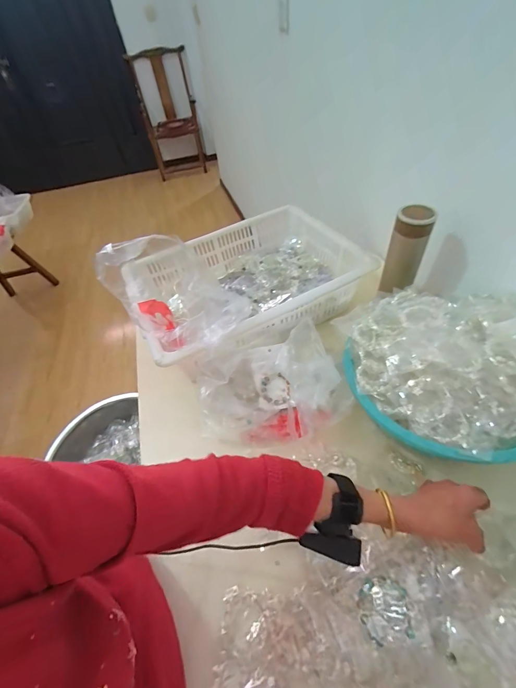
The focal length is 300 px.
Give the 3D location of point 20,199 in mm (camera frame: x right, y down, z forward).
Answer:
(-1664, -1010, 2110)

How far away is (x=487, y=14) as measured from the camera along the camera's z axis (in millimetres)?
572

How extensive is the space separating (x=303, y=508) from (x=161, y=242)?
568mm

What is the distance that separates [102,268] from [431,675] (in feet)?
2.549

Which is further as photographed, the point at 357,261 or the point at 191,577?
the point at 357,261

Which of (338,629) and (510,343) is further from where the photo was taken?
(510,343)

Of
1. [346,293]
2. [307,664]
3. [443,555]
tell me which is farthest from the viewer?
[346,293]

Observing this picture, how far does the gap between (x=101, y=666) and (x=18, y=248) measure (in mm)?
2728

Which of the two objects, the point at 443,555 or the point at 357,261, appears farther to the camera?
the point at 357,261

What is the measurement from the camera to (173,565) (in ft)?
1.401

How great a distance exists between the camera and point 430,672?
0.317 meters

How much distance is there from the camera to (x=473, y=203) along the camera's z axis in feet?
2.929

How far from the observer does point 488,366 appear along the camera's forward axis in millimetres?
403

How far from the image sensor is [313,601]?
14.57 inches

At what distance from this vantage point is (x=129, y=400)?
91.8 cm

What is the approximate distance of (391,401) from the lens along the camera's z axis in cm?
43.9

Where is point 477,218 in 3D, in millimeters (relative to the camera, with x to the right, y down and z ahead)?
(665, -382, 913)

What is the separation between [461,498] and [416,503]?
2.21 inches

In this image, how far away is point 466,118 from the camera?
0.736 metres

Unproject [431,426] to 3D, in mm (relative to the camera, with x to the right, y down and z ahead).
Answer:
(234, 111, 406)

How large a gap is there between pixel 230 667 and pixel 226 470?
0.263 meters

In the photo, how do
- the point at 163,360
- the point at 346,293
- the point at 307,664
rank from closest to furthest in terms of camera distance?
the point at 307,664 → the point at 163,360 → the point at 346,293

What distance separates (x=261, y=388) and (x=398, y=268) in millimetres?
408
